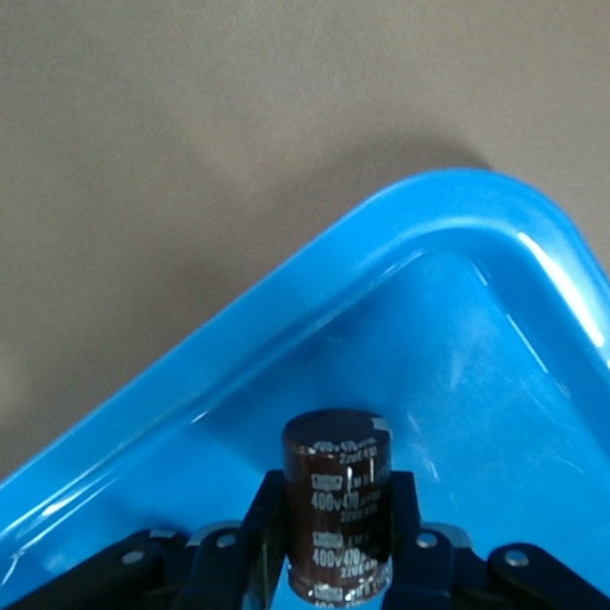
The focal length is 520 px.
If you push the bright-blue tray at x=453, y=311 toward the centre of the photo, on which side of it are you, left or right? right
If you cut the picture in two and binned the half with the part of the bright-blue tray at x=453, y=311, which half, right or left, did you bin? right
